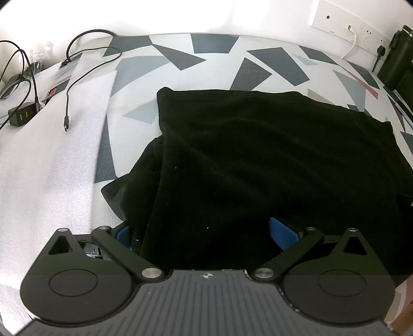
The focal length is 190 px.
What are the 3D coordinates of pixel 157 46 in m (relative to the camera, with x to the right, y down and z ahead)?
(-0.099, -0.247, 0.315)

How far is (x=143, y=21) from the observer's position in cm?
31.7

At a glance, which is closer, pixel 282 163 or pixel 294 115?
pixel 282 163

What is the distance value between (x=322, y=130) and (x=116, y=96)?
0.923 ft

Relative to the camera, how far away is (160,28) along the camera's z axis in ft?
1.12

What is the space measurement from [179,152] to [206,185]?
37 millimetres

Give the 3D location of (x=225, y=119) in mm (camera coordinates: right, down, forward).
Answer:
(19, -55, 202)

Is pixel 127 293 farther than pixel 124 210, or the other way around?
pixel 124 210

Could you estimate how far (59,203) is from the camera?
0.514ft

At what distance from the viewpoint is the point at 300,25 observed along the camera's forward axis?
33.3 centimetres

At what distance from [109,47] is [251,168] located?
0.39 metres

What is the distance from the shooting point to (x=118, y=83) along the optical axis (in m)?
0.25

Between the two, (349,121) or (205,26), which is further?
(205,26)

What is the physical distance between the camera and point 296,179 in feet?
0.53

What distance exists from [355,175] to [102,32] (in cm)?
54.8

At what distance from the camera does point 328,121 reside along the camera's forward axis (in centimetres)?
21.7

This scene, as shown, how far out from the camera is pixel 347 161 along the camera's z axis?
180 millimetres
